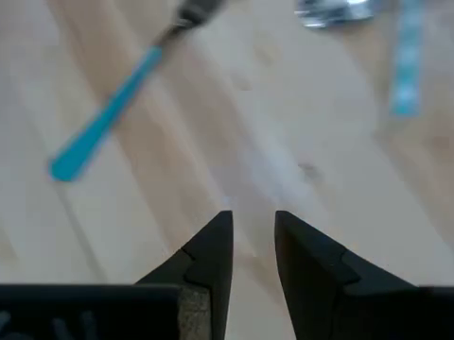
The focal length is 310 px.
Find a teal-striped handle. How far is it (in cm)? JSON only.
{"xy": [67, 164], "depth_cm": 20.2}
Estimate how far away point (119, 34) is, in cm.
22.4
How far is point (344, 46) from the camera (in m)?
0.22
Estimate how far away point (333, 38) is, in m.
0.23
